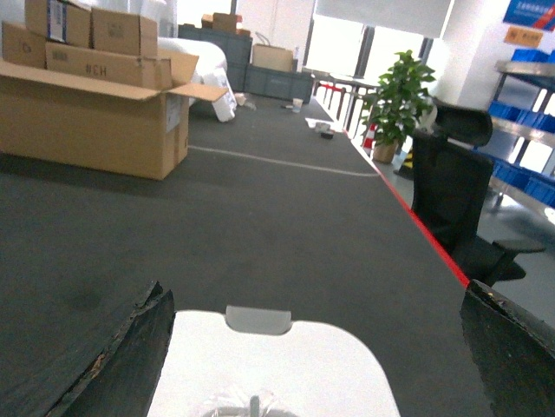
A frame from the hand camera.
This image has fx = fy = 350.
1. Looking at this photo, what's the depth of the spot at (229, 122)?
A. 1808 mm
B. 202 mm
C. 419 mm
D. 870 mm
A
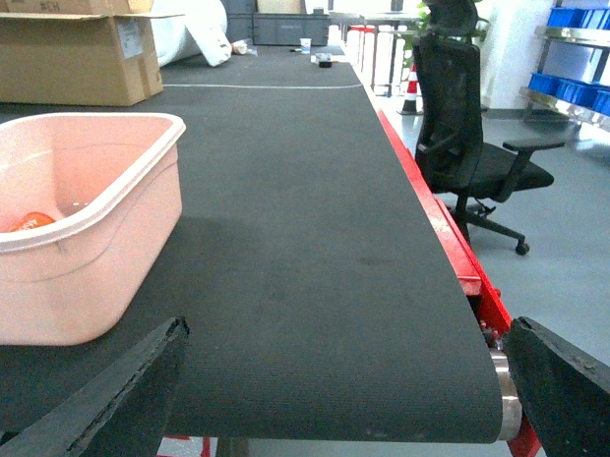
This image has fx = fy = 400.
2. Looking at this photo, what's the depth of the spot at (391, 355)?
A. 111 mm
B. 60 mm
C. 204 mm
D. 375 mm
D
